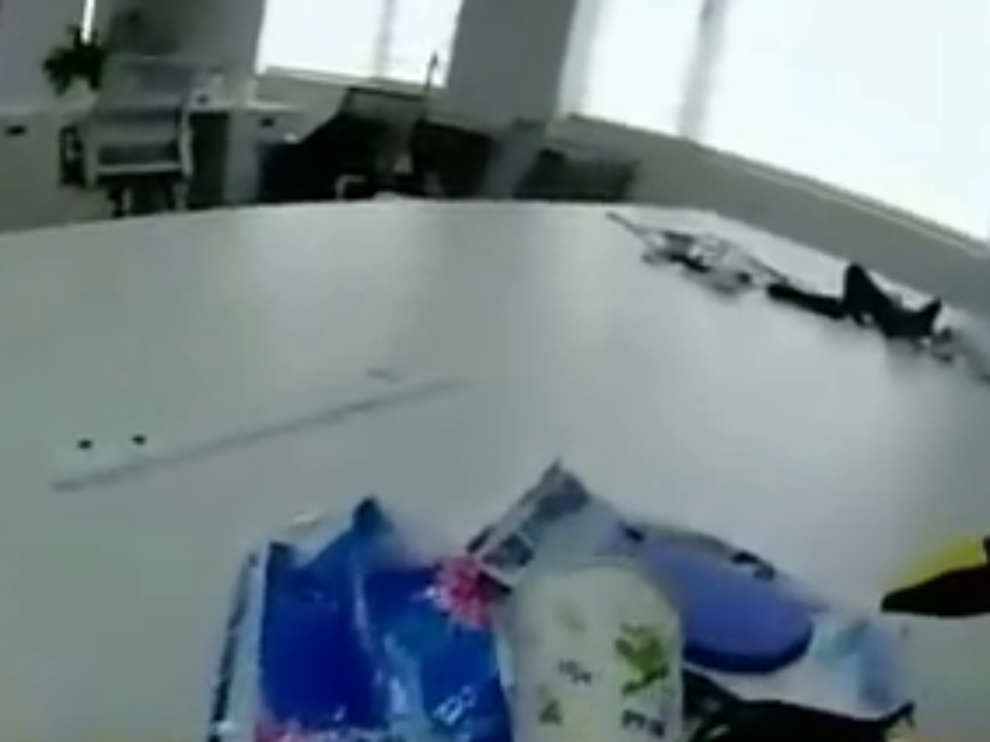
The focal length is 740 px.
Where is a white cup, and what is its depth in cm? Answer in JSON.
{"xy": [596, 638], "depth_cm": 23.4}
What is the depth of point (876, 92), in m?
2.002
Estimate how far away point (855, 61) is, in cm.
201.4
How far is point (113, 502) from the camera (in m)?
0.339
